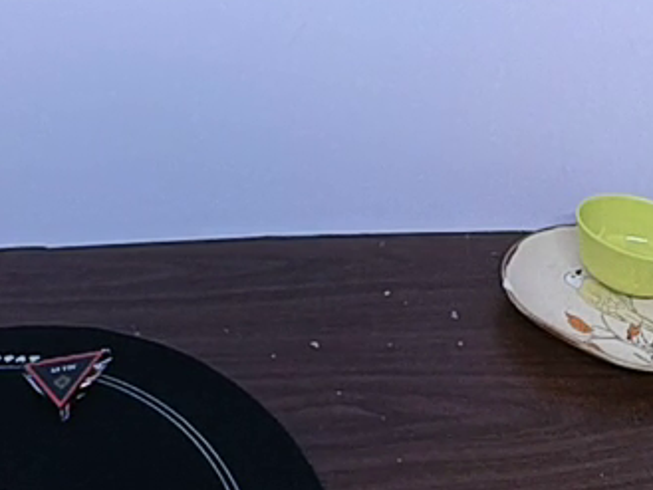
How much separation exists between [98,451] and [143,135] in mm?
298

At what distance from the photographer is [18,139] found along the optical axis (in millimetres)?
576

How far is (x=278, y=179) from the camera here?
0.608 metres

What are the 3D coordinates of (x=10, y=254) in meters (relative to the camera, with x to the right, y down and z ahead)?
(-0.309, 0.005, 0.613)

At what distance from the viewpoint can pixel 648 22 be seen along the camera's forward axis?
0.546 metres

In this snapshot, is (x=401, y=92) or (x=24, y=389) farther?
(x=401, y=92)

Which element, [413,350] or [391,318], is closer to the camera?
[413,350]

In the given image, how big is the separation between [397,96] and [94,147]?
10.79 inches

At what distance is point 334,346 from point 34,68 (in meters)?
0.356

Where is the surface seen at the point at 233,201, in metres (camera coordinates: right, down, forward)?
(-0.085, -0.040, 0.616)

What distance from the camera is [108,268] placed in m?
0.584

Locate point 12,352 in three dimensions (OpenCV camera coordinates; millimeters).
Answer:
(-242, 79, 477)

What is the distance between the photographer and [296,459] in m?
0.386

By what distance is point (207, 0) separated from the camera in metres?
0.531

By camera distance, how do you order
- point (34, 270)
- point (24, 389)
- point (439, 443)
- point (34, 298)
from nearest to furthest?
point (439, 443) → point (24, 389) → point (34, 298) → point (34, 270)

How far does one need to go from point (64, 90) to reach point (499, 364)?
1.406 ft

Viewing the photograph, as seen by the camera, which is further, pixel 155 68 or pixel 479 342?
pixel 155 68

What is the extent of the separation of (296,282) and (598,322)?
0.808 ft

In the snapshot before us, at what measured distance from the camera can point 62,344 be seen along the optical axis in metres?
0.485

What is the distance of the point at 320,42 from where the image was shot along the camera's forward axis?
21.74 inches

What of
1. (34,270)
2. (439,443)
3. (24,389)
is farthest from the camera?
(34,270)

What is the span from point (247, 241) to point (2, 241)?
0.249 metres

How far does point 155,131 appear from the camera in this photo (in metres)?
0.581
